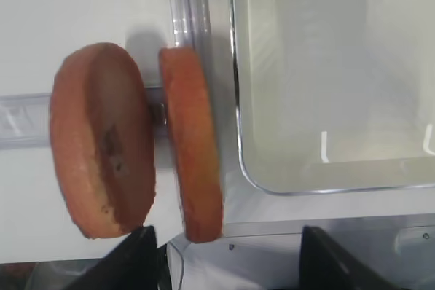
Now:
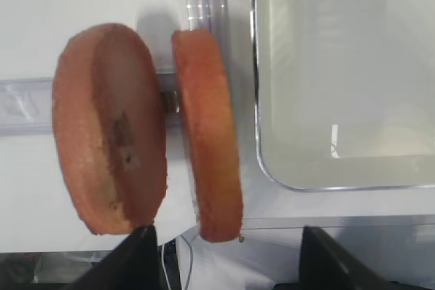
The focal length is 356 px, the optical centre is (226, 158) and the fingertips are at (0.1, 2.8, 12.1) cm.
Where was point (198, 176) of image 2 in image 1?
[182, 181]
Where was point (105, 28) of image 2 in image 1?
[97, 47]
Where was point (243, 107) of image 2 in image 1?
[227, 119]
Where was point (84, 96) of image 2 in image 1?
[78, 110]
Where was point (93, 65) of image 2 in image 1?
[87, 82]
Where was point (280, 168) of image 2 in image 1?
[262, 174]
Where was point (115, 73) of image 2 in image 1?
[106, 88]
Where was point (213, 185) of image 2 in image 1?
[196, 188]
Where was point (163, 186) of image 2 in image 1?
[152, 193]
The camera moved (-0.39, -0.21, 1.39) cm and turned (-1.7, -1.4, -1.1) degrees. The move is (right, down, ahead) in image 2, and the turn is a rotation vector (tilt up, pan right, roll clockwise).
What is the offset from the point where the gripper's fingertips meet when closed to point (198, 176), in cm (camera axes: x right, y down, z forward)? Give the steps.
Match in image 1: (182, 181)
Lens distortion: small
Corrected for the turn = (182, 181) rotated by (1.7, 1.4, 1.1) degrees = (191, 170)
Parallax in x = 191 − 198 = -7 px, too small to triangulate
Estimated depth ≈ 12.7 cm
Right of the camera = (x − centre x) × depth ÷ focal length = (198 − 226) × 12.7 ÷ 356 = -1.0 cm
Down from the camera = (y − centre y) × depth ÷ focal length = (176 − 158) × 12.7 ÷ 356 = 0.6 cm
From the fingertips = (right, down, depth) − fingertips = (-1.0, 0.6, 12.7) − (0.1, 2.8, 12.1) = (-1.1, -2.2, 0.6) cm
Between the fingers? maybe
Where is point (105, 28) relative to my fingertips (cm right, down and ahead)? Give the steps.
Match in image 1: (97, 47)
Lens distortion: small
Corrected for the turn = (97, 47) rotated by (1.7, 1.4, 1.1) degrees = (108, 34)
Parallax in y = 34 − 28 = 6 px, too small to triangulate
Estimated depth ≈ 14.4 cm
Right of the camera = (x − centre x) × depth ÷ focal length = (105 − 226) × 14.4 ÷ 356 = -4.9 cm
Down from the camera = (y − centre y) × depth ÷ focal length = (28 − 158) × 14.4 ÷ 356 = -5.3 cm
From the fingertips = (right, down, depth) − fingertips = (-4.9, -5.3, 14.4) − (0.1, 2.8, 12.1) = (-5.0, -8.1, 2.3) cm
Between the fingers? no
